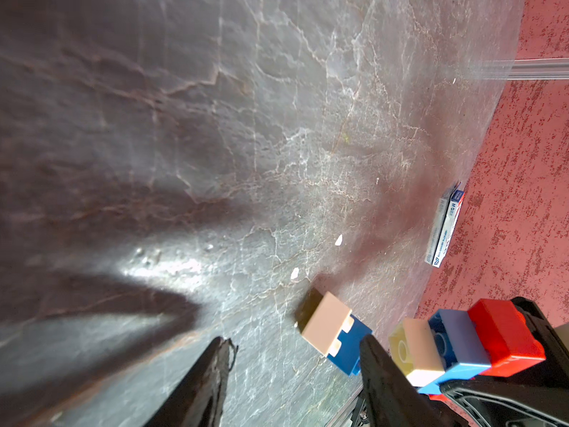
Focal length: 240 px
1. With respect to the gripper, is the blue brick @ (347, 359) located on the left or on the right? Answer in a sentence.
Pretty sure it's right.
2. Teleop check: in the wrist view, should I jog up or down to line up with the blue brick @ (347, 359), and how far? (in cm) Tell me briefly.
Should be 6.9 centimeters down.
3. How far forward along the gripper's axis does the blue brick @ (347, 359) sit relative to the gripper's fingertips? (in cm) Tell me briefly.
Around 4.1 centimeters to go.
